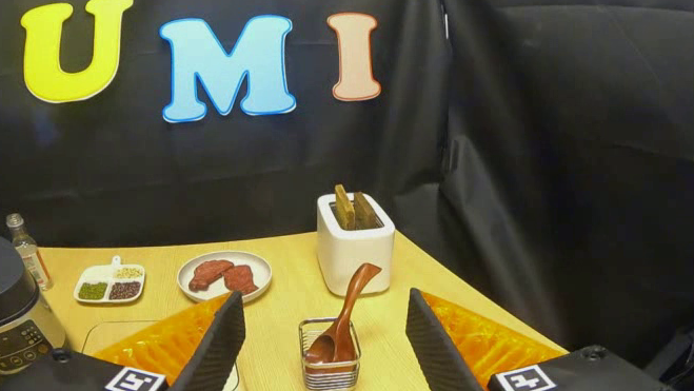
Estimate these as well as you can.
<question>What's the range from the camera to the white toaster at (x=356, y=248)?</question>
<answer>58.3 centimeters</answer>
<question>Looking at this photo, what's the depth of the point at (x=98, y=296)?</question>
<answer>50.6 centimeters</answer>
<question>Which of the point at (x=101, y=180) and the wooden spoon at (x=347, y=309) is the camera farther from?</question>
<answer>the point at (x=101, y=180)</answer>
